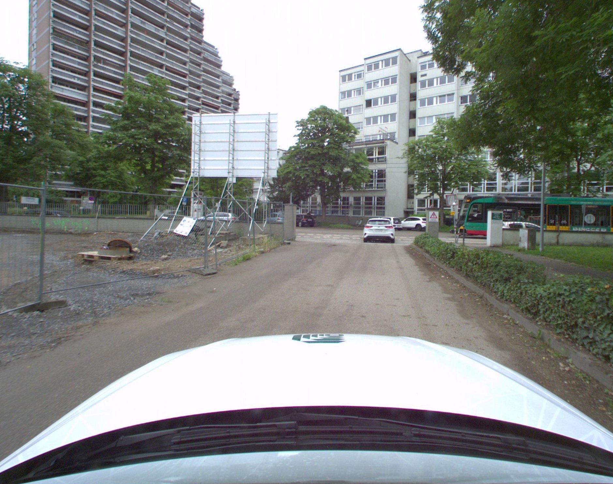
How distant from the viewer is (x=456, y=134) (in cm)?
661

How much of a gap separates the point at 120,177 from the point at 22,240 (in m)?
31.3

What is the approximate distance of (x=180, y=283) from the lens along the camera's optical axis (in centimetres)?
708

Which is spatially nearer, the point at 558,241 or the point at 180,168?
the point at 558,241

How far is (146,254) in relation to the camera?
33.2 ft

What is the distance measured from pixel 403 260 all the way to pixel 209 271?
244 inches

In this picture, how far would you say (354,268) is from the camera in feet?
29.7

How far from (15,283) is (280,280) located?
5.45 metres

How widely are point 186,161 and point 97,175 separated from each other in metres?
25.9

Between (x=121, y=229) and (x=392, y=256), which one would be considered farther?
(x=121, y=229)

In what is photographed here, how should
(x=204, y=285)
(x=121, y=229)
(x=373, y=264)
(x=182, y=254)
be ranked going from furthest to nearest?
(x=121, y=229) → (x=182, y=254) → (x=373, y=264) → (x=204, y=285)

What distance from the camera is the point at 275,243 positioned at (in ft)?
47.6

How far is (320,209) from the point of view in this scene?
47.1 m

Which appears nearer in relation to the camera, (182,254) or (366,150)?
(182,254)

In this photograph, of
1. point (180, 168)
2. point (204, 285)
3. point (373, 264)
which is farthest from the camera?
point (180, 168)

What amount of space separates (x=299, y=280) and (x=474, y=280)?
3.74m

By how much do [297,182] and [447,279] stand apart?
31263 mm

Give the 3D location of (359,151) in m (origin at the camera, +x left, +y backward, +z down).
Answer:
(-6.55, -37.78, -11.03)

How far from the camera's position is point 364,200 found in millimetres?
44702

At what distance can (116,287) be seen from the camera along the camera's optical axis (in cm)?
671

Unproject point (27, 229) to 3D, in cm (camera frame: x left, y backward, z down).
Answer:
(1766, -2047, -86)

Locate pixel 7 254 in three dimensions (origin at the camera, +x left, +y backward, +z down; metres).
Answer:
(10.07, -10.99, 0.36)

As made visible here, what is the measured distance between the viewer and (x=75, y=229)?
64.7ft
